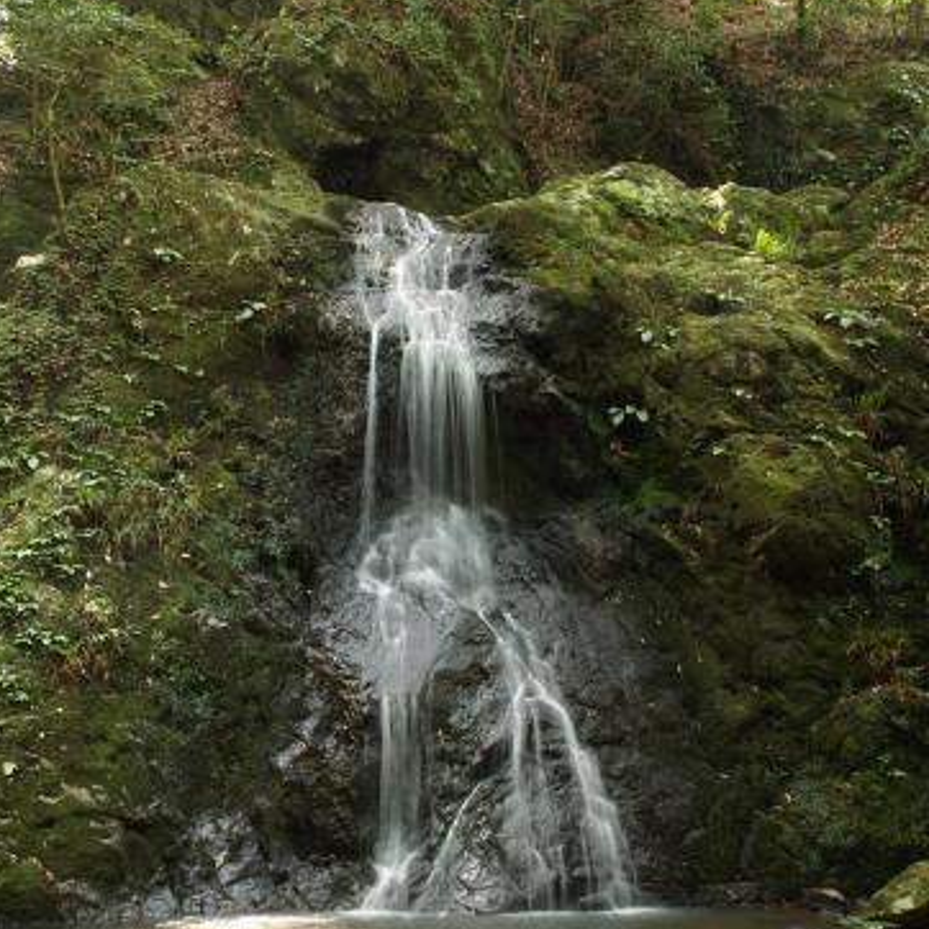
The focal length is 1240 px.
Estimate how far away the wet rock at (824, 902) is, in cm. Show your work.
Edges: (801, 900), (847, 901)
Actual size: about 35.9 cm
Size in the image = sqrt((847 - 801)^2 + (901 - 900)^2) = 46 px
Depth = focal length * actual size / size in the image = 1240 * 35.9 / 46 = 967.7 cm
